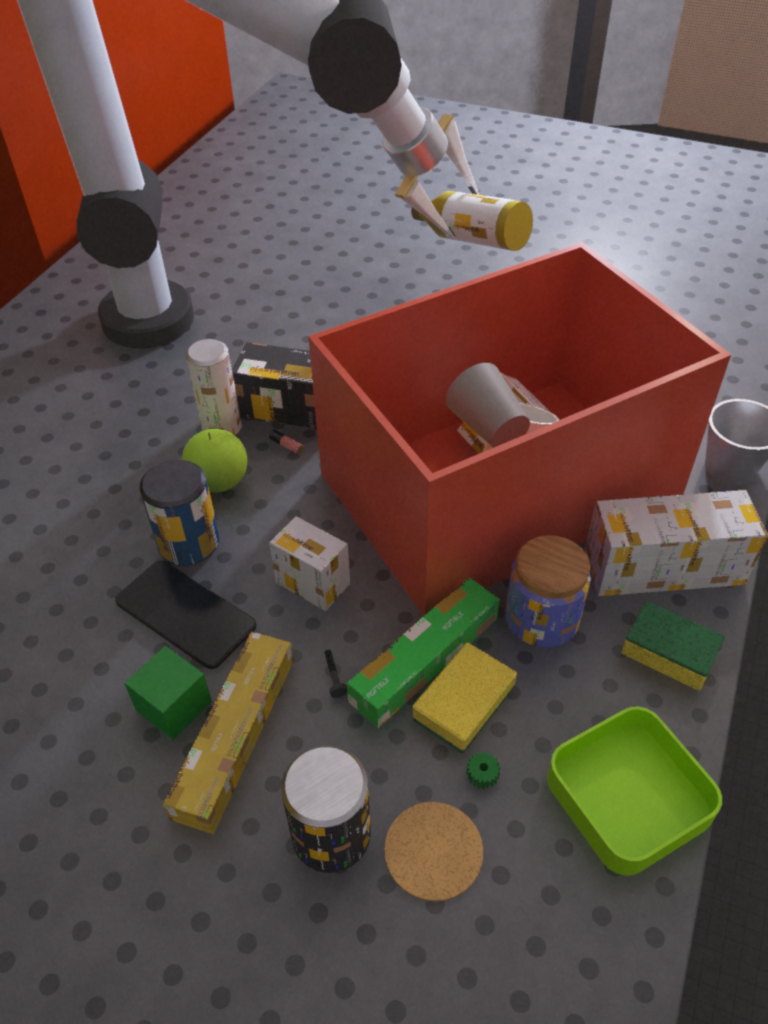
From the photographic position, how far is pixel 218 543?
1.083m

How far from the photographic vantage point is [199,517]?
40.06 inches

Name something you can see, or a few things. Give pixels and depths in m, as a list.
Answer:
- tray (633,790): 0.869 m
- cup (739,430): 1.159 m

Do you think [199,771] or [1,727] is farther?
[1,727]

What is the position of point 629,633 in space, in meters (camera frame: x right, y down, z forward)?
(0.260, 0.129, 0.954)

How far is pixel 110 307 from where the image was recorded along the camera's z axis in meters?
1.357

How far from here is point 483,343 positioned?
1142 millimetres

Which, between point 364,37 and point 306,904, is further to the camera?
point 364,37

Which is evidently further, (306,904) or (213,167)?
(213,167)

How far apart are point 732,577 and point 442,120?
709mm

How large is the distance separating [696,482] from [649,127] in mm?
3044

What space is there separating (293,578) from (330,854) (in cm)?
32.4

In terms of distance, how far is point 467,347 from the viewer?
3.715ft

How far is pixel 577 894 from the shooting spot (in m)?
0.807

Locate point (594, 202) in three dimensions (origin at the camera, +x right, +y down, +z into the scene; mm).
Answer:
(377, -555, 1612)

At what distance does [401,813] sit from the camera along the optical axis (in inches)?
33.67

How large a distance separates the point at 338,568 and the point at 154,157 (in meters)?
1.265

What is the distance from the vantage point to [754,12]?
10.756 feet
